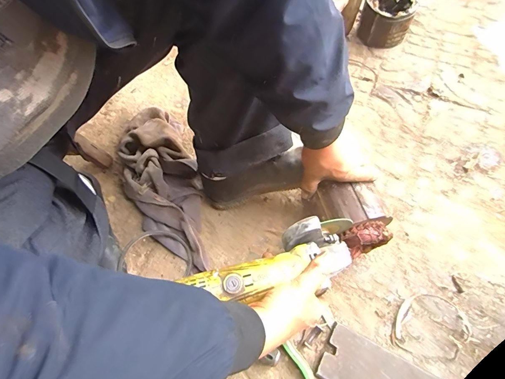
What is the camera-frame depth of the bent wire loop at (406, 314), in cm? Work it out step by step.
Edge pixels: (391, 329), (472, 329)
Actual span across the view ≈ 13.4 cm
Apparent span = 472 − 391 = 81 px
Focal length ≈ 310 px
Depth = focal length × actual span / apparent span = 310 × 13.4 / 81 = 51.3 cm
